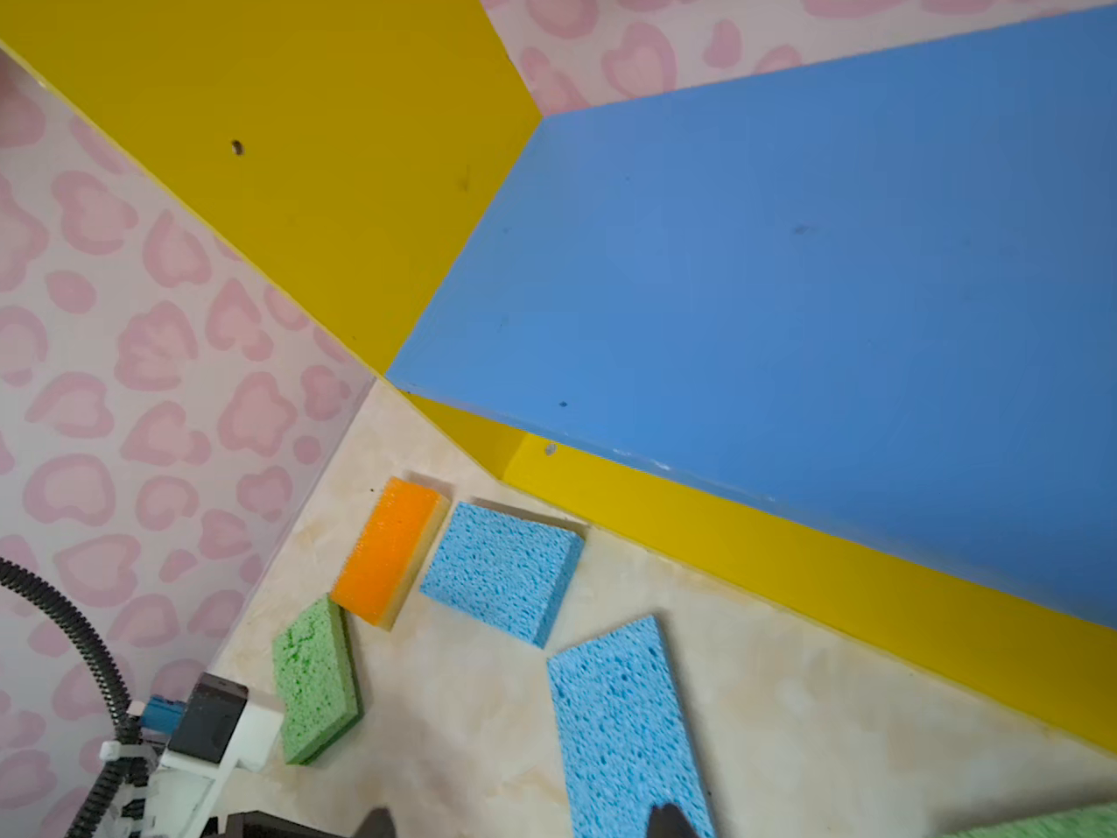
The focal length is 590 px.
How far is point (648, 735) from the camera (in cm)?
31.7
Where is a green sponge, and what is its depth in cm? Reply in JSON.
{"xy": [309, 648], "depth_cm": 49.4}
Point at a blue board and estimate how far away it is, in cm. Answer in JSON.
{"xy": [951, 294], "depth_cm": 19.1}
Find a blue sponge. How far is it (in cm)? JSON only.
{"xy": [624, 743], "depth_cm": 32.2}
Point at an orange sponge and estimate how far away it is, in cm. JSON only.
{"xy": [396, 535], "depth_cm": 49.5}
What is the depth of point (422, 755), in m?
0.41
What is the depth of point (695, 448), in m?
0.22
